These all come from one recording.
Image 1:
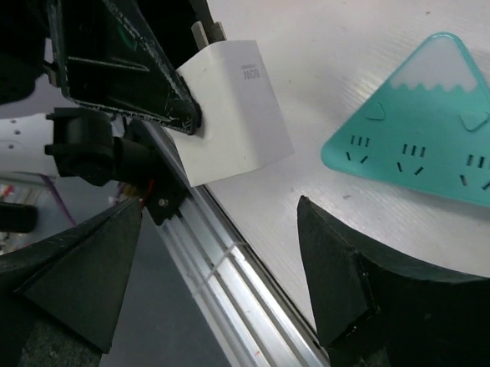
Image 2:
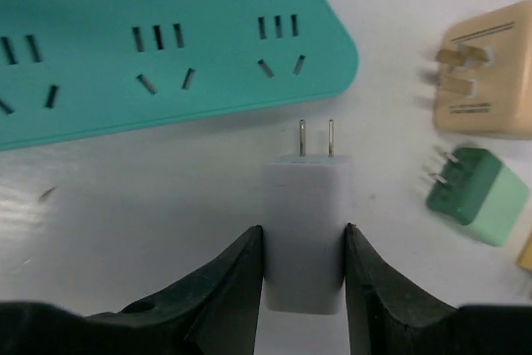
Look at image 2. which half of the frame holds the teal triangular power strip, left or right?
left

